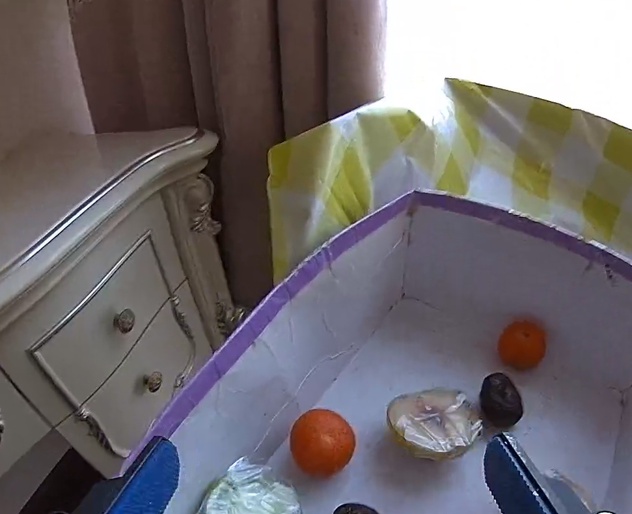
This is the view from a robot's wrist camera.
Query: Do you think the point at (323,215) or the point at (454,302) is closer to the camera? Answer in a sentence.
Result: I'd say the point at (323,215).
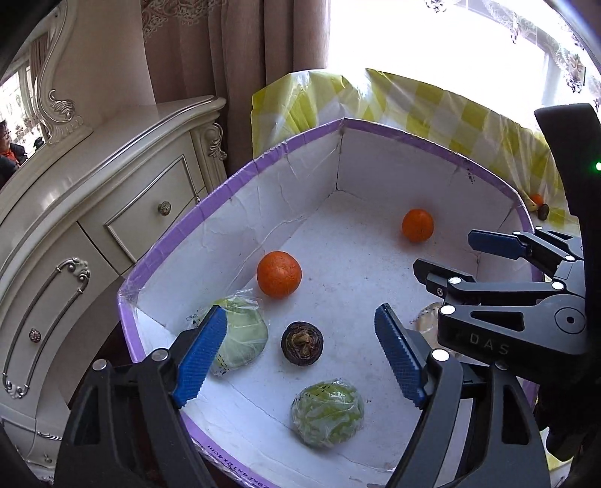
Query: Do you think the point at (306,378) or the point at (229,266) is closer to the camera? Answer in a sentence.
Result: I'd say the point at (306,378).
